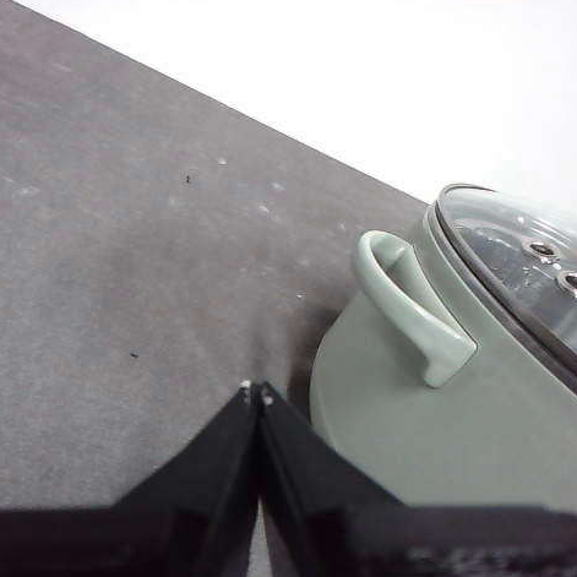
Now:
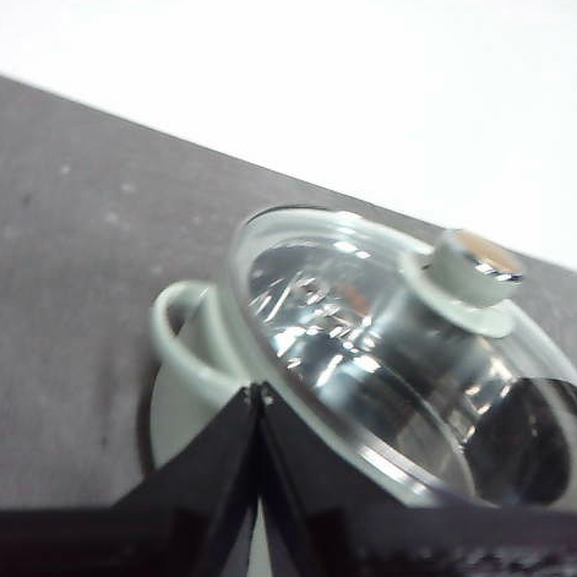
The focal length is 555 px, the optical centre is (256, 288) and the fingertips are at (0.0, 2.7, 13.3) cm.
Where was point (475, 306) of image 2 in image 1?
out of view
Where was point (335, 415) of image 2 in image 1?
out of view
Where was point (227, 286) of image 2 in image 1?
[430, 244]
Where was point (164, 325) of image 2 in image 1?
[374, 260]
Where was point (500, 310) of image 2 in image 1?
out of view
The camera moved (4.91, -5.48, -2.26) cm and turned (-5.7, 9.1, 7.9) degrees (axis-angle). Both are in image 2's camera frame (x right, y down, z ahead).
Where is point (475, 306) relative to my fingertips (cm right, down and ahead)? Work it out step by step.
Match in image 1: out of view, so can't triangulate
Estimated depth ~ 28.3 cm
Right of the camera = (x - centre x) * depth / focal length = (475 - 256) * 28.3 / 555 = 11.2 cm
Down from the camera = (y - centre y) * depth / focal length = (306 - 288) * 28.3 / 555 = 0.9 cm
From the fingertips = (right, down, depth) - fingertips = (11.2, 0.9, 28.3) - (0.0, 2.7, 13.3) = (11.2, -1.8, 15.0) cm
Between the fingers? no
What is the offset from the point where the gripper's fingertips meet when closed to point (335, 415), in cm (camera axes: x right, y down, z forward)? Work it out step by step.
Match in image 1: out of view, so can't triangulate
Estimated depth ~ 22.2 cm
Right of the camera = (x - centre x) * depth / focal length = (335 - 256) * 22.2 / 555 = 3.2 cm
Down from the camera = (y - centre y) * depth / focal length = (415 - 288) * 22.2 / 555 = 5.1 cm
From the fingertips = (right, down, depth) - fingertips = (3.2, 5.1, 22.2) - (0.0, 2.7, 13.3) = (3.2, 2.4, 8.9) cm
Between the fingers? no
